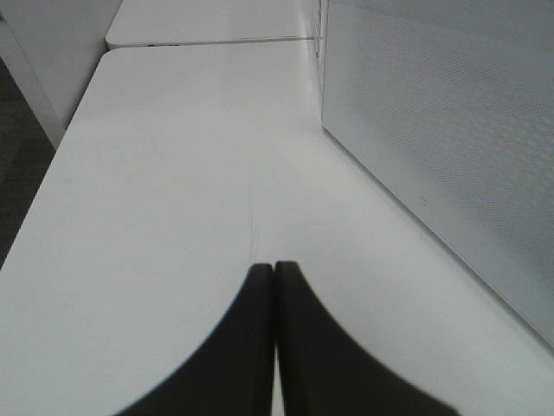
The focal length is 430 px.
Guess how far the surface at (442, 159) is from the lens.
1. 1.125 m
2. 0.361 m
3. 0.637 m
2
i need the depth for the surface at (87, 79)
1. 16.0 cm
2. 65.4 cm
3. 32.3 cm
2
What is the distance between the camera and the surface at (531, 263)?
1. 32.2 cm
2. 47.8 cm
1
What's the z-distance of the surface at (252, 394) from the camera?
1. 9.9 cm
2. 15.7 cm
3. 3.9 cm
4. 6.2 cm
4
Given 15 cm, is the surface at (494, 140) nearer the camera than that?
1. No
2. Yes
1
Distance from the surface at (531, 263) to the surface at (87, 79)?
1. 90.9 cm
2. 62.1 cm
2
